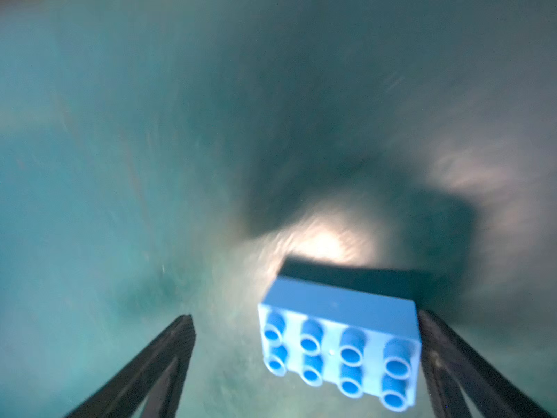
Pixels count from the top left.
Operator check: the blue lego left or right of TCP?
Right.
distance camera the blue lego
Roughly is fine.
Approximately 9 centimeters.
